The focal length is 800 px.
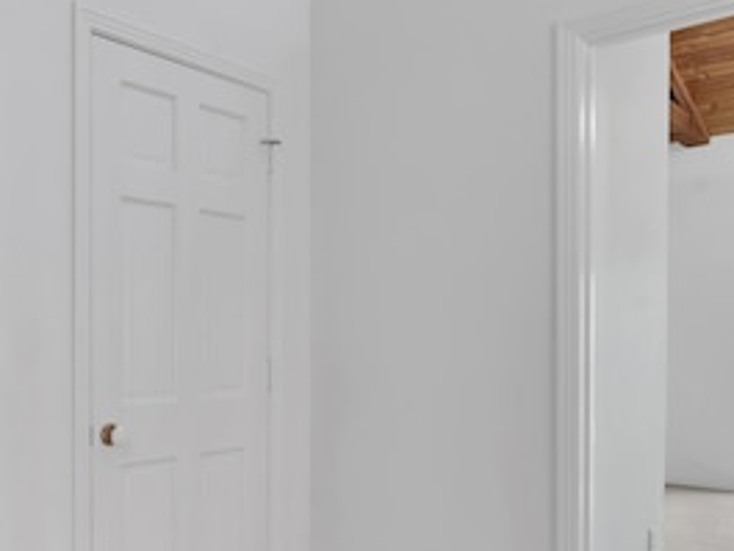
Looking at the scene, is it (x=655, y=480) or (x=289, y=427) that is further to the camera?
(x=655, y=480)

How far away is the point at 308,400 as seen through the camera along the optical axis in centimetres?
310

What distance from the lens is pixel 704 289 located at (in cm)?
747

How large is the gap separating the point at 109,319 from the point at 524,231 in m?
1.32

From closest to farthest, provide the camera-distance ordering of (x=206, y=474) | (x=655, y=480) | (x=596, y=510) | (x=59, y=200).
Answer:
(x=59, y=200) < (x=206, y=474) < (x=596, y=510) < (x=655, y=480)

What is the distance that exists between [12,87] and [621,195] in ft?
8.05

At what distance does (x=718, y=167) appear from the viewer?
750 cm

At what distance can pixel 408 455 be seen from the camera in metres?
2.86

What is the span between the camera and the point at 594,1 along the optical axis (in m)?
2.66

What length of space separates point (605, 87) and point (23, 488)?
8.54 feet

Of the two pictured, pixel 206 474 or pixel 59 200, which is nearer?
pixel 59 200

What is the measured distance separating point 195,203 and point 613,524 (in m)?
2.06

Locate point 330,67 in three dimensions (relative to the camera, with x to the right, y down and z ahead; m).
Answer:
(-0.16, -0.77, 3.15)

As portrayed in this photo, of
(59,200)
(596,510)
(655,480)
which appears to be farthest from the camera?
(655,480)

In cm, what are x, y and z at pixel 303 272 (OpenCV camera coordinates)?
(-26, -1, 312)

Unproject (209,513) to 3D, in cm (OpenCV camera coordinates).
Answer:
(-54, 82, 265)

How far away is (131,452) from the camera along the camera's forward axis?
237 cm

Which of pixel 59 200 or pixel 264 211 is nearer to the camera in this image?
pixel 59 200

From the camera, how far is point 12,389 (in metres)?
2.03

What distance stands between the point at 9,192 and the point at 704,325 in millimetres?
6563

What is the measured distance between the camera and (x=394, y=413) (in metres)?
2.91

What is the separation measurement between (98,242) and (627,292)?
2259 millimetres

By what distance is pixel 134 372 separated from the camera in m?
2.41
